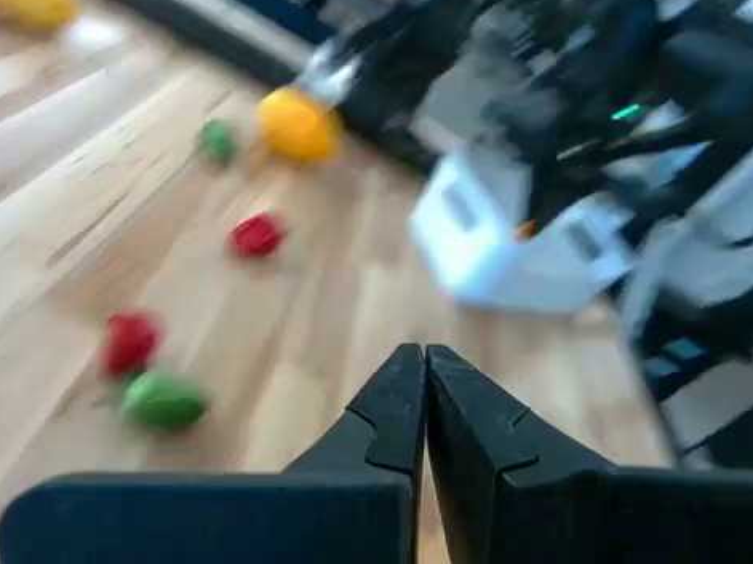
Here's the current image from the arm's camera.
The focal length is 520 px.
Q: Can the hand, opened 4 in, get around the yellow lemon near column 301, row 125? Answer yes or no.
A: yes
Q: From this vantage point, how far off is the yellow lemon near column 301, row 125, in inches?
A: 18.0 in
